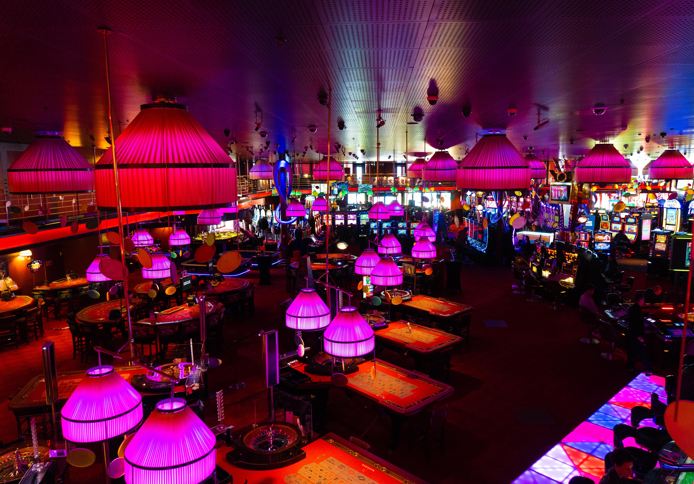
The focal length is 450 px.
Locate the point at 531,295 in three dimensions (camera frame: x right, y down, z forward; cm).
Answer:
(614, 177, 1495)

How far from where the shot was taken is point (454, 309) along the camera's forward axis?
10.6 m

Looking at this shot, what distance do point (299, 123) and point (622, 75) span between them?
504cm

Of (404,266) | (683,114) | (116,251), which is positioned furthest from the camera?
(404,266)

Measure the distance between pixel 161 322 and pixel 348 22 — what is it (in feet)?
29.6

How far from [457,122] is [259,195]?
19.6 m

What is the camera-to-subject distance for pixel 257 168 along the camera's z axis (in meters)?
13.7

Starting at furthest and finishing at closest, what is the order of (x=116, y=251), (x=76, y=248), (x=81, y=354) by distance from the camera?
(x=76, y=248), (x=81, y=354), (x=116, y=251)

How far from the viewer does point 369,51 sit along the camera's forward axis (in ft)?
12.2

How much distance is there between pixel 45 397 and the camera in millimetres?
6707

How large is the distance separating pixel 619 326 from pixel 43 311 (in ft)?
52.1

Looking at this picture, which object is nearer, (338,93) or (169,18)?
(169,18)

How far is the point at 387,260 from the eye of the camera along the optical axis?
7.32 meters

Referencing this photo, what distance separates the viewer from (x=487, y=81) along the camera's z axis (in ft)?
15.5

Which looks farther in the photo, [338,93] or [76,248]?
[76,248]

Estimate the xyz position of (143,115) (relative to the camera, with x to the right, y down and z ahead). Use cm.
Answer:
(-143, -89, 318)

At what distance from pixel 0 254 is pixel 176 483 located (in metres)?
11.3

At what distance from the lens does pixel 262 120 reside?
7.50 meters

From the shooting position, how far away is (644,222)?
912 inches

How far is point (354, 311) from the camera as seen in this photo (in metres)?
4.82

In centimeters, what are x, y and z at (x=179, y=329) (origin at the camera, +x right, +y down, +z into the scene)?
(-378, 199, 1017)

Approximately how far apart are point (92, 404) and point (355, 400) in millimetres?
5799
